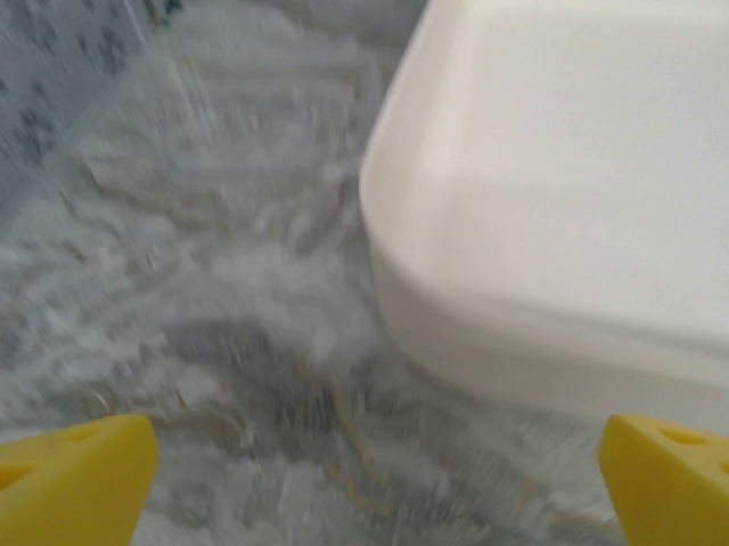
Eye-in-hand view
Find the depth of the point at (149, 152). I need it in inches. Round it. Answer in JSON.
Answer:
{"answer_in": 10}
The point at (478, 414) to the point at (584, 163), how far, in inches? Round it. Answer in JSON.
Answer:
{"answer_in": 6}
From the camera, how far is the point at (478, 414), in inches? Round it. Answer in JSON.
Answer:
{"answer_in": 7}
So how far is the point at (188, 133) from the point at (332, 127), in inches? Round it. Answer in JSON.
Answer:
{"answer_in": 3}
So is the point at (5, 221) further from the camera than 4 inches, would you say? Answer in JSON.
Answer:
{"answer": true}
